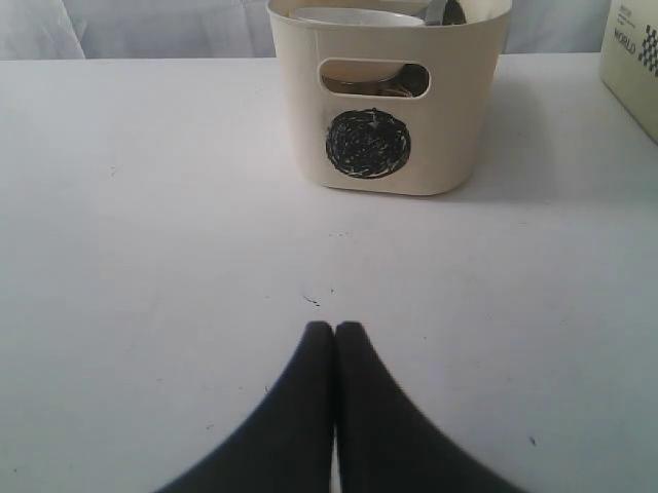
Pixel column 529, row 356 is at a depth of 0.294 m.
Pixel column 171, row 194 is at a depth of 0.441 m.
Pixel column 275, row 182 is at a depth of 0.451 m.
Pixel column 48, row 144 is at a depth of 0.523 m.
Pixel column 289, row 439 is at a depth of 0.071 m.
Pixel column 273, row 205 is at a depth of 0.422 m.
